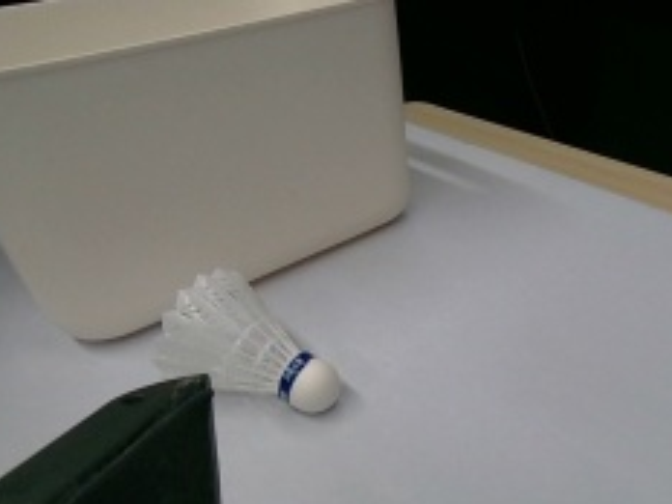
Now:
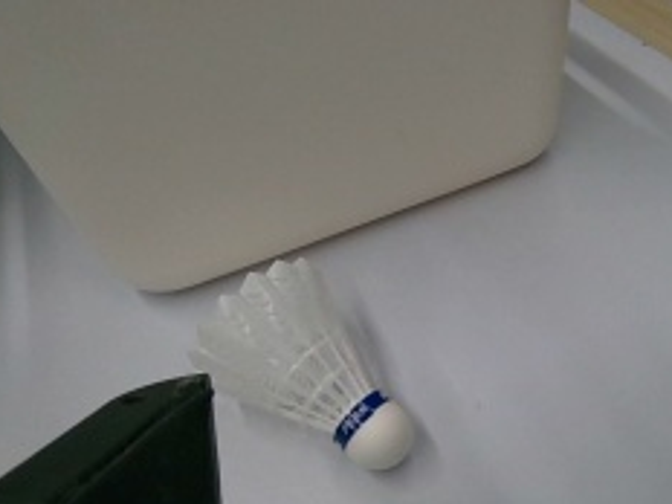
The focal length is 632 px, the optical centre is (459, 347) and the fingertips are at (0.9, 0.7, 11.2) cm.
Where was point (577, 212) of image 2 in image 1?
[437, 246]
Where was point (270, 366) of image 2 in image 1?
[221, 341]
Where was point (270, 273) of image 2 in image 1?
[214, 275]
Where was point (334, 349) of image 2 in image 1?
[269, 324]
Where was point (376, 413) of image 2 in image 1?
[308, 366]
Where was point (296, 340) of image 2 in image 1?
[240, 319]
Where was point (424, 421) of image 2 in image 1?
[345, 379]
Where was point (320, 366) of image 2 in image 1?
[261, 336]
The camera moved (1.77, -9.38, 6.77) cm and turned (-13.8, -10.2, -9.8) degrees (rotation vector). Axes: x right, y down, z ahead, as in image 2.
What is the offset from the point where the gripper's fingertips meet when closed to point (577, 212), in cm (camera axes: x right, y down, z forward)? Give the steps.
Same point in image 1: (437, 246)
Lens distortion: small
Corrected for the turn = (437, 246) rotated by (13.8, 10.2, 9.8) degrees = (586, 86)
Disparity in y = 86 - 212 = -126 px
Pixels from centre = 86 - 347 = -261 px
Depth = (focal length · move down - pixels from centre · move ahead) / disparity = (632 · (-9.38) - (-261) · 6.77) / (-126) = (-5928.16 - (-1766.97)) / (-126) = -4161.19 / (-126) = 33.0 cm
Right of the camera = (x - centre x) · depth / focal length = (577 - 459) · 33.0 / 632 = 6.2 cm
Down from the camera = (y - centre y) · depth / focal length = (212 - 347) · 33.0 / 632 = -7.0 cm
From the fingertips = (right, down, depth) - fingertips = (6.2, -7.0, 33.0) - (0.9, 0.7, 11.2) = (5.3, -7.7, 21.8) cm
Between the fingers? no
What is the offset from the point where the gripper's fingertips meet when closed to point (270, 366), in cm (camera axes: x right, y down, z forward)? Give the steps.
Same point in image 1: (221, 341)
Lens distortion: small
Corrected for the turn = (221, 341) rotated by (13.8, 10.2, 9.8) degrees = (353, 159)
Disparity in y = 159 - 366 = -207 px
Pixels from centre = 159 - 347 = -188 px
Depth = (focal length · move down - pixels from centre · move ahead) / disparity = (632 · (-9.38) - (-188) · 6.77) / (-207) = (-5928.16 - (-1272.76)) / (-207) = -4655.4 / (-207) = 22.5 cm
Right of the camera = (x - centre x) · depth / focal length = (270 - 459) · 22.5 / 632 = -6.7 cm
Down from the camera = (y - centre y) · depth / focal length = (366 - 347) · 22.5 / 632 = 0.7 cm
From the fingertips = (right, down, depth) - fingertips = (-6.7, 0.7, 22.5) - (0.9, 0.7, 11.2) = (-7.6, 0.0, 11.3) cm
Between the fingers? no
